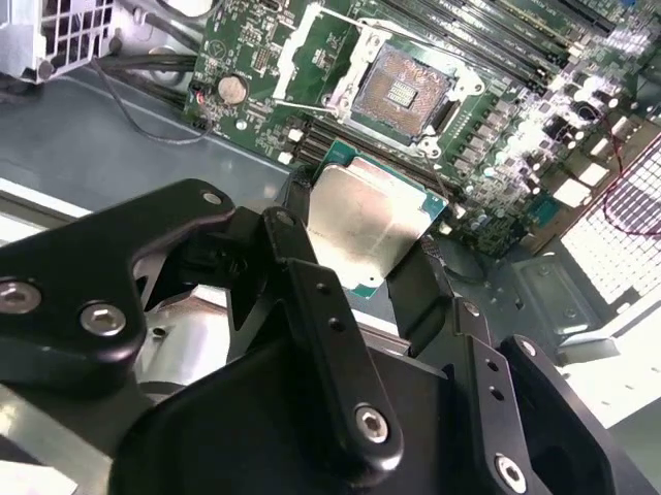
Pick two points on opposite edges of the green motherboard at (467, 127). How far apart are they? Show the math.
Physical span ≈ 31.2 cm
Endpoints: (214, 127), (634, 127)
Span in the image = 634 - 214 = 420 px
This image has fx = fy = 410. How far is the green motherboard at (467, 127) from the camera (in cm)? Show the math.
Distance = focal length · physical span / span in the image = 410 · 31.2 / 420 = 30.5 cm
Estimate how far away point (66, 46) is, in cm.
24.3
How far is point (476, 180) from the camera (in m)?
0.338
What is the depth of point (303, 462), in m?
0.062
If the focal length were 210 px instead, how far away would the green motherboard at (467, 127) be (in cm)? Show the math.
Distance = focal length · physical span / span in the image = 210 · 31.2 / 420 = 15.6 cm
